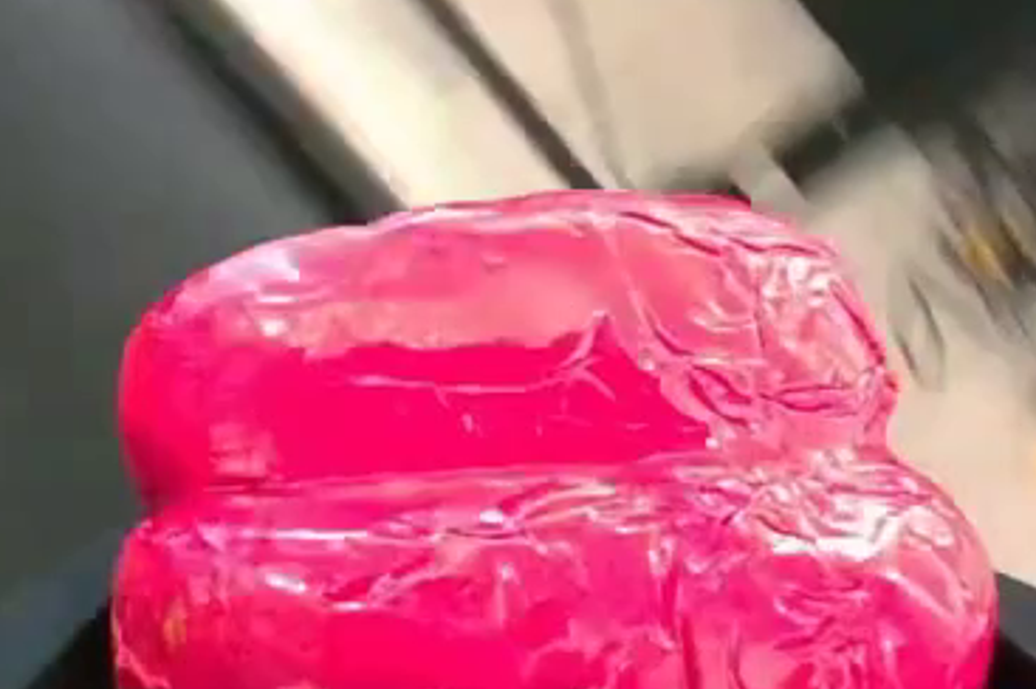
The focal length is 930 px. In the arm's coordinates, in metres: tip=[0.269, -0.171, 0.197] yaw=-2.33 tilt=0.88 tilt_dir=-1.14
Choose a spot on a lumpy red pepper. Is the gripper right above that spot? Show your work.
Lumpy red pepper: pixel (549, 574)
Spot straight below the gripper: (529, 562)
Error right in the image ≈ -0.019 m (as if seen from straight overhead; perspective puts the point's pixel right of the landing spot)
Error up in the image ≈ -0.012 m
Image right, in the arm's axes = (cos(yaw), sin(yaw)) = (cos(-2.33), sin(-2.33)) = (-0.688, -0.725)
Image up, in the arm's axes = (-sin(yaw), cos(yaw)) = (0.725, -0.688)
Move = error right × image right + error up × image up = -0.019 × (-0.688, -0.725) + (-0.012) × (0.725, -0.688) = (0.004, 0.022) m
Goal = tip + move = (0.269, -0.171) + (0.004, 0.022) = (0.273, -0.149) m
Distance to move = √(0.004² + 0.022²) = 0.022 m
Lined up (within 0.02 m)? 0.022 ≥ 0.02, so no
